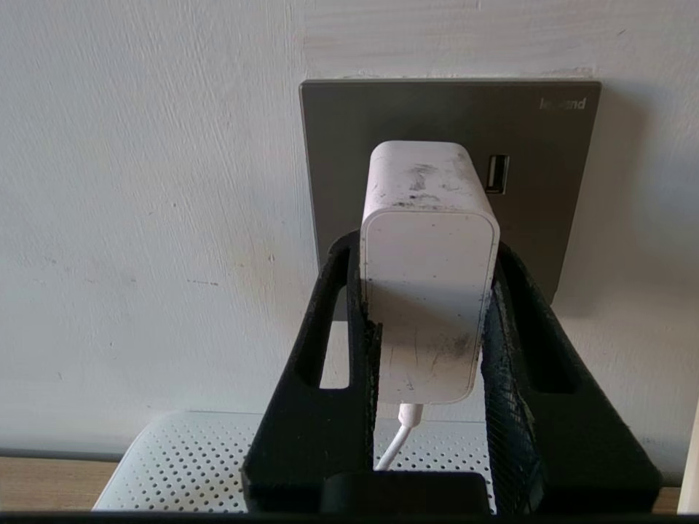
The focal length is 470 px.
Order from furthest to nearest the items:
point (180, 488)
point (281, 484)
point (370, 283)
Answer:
point (180, 488), point (370, 283), point (281, 484)

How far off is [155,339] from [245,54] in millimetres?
126

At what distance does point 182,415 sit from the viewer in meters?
0.231

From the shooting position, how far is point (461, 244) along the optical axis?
101mm

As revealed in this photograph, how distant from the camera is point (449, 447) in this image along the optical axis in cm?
21.1

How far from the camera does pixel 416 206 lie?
3.93 inches

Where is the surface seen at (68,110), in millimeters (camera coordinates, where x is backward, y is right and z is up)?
(-164, -93, 50)

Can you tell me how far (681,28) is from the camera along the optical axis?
131 mm

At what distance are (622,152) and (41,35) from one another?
0.187 meters

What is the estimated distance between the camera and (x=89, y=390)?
9.10 inches

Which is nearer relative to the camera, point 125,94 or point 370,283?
point 370,283

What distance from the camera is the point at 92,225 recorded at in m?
0.185

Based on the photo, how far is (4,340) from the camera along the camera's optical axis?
220mm

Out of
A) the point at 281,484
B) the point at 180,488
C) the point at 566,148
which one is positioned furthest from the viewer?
the point at 180,488

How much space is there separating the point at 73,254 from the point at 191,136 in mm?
73

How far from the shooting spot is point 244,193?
17.1 centimetres

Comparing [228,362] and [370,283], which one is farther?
[228,362]

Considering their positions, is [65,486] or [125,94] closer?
[125,94]

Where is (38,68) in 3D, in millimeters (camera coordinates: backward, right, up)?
(-159, -99, 62)

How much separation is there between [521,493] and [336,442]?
0.030 metres

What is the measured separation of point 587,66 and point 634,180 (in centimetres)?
4.2

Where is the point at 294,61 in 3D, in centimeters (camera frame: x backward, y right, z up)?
(-14.8, -1.7, 6.2)

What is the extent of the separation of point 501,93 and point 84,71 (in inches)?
5.14
